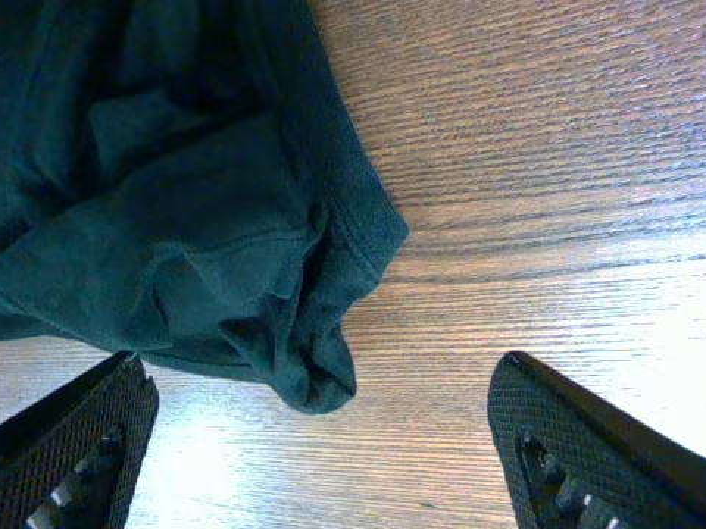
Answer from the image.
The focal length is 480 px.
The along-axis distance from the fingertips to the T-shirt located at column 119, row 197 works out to 4.4 inches.
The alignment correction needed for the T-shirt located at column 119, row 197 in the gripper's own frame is 3.2 inches left and 0.6 inches up.
